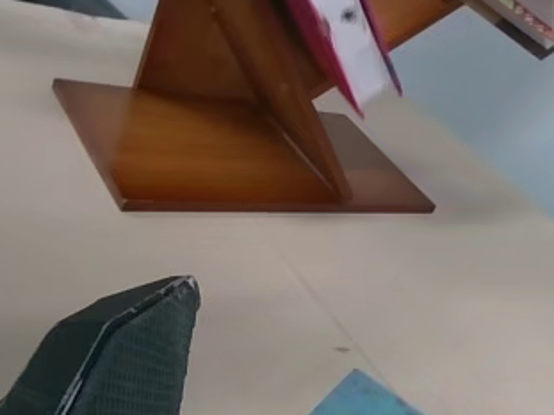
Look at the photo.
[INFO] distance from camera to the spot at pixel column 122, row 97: 57.1 cm
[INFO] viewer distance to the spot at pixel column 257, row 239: 48.9 cm
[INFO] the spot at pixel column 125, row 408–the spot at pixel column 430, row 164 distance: 69.3 cm
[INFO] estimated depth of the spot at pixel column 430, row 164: 74.4 cm
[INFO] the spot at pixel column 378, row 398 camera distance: 36.7 cm
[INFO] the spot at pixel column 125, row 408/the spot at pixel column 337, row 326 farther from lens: the spot at pixel column 337, row 326
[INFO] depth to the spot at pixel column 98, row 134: 51.5 cm
